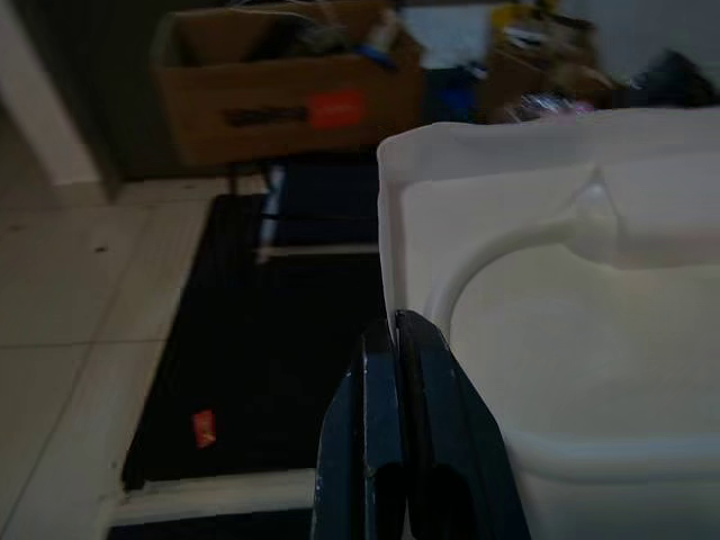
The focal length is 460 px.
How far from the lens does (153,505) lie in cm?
78.7

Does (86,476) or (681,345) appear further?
(86,476)

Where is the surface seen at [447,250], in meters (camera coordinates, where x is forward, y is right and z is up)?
(0.139, 0.027, 0.004)

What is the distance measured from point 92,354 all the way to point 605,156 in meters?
1.104

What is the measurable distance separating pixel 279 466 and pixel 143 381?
352mm

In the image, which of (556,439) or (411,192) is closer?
(556,439)

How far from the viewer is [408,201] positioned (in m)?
0.154

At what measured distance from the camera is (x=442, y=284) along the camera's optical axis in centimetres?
13.0

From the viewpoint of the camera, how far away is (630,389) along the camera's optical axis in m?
0.111

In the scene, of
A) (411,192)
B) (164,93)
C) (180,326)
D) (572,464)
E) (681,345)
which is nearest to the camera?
(572,464)

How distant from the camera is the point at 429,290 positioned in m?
0.128

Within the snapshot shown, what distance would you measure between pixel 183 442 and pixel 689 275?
0.899 metres

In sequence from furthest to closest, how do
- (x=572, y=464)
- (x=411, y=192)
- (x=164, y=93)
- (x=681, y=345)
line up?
(x=164, y=93)
(x=411, y=192)
(x=681, y=345)
(x=572, y=464)

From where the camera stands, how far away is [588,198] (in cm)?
14.8

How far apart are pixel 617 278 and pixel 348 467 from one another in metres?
0.107

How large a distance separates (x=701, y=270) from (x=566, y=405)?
0.225ft

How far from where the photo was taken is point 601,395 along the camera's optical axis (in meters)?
0.110

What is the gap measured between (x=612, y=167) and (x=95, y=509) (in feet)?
3.125

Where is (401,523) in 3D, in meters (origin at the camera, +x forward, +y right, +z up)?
(0.066, 0.006, -0.038)

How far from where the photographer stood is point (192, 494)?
31.36 inches

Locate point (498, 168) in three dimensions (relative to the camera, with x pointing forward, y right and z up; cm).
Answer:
(15.9, 4.9, 3.3)

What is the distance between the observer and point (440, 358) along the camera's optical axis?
82 mm

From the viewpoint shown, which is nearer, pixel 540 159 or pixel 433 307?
pixel 433 307
